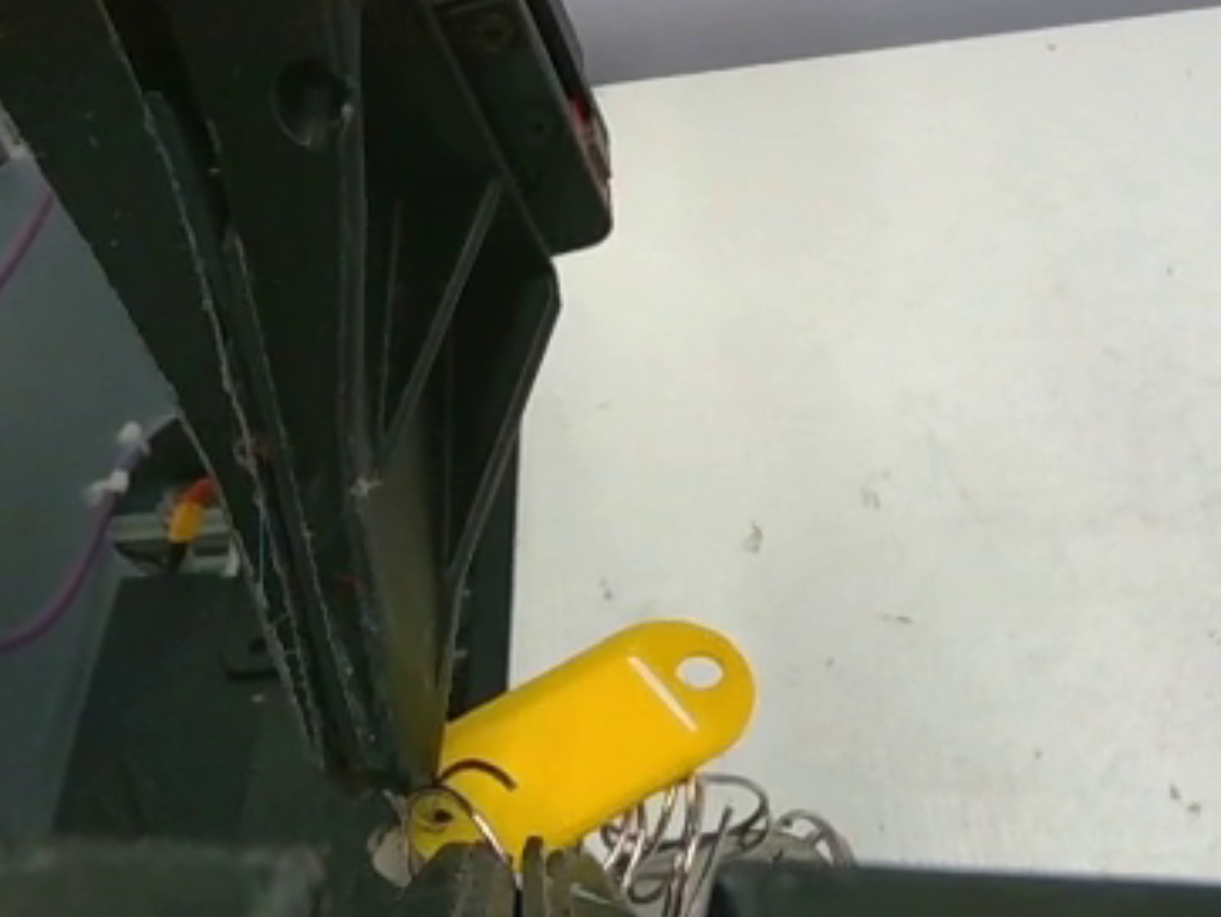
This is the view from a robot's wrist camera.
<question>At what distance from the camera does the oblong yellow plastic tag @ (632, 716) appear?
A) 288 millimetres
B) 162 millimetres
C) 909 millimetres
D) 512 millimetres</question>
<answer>B</answer>
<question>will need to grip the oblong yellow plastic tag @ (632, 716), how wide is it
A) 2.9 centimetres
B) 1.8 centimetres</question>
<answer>B</answer>
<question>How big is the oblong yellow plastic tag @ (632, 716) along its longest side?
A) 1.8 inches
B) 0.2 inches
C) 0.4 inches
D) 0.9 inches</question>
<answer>A</answer>
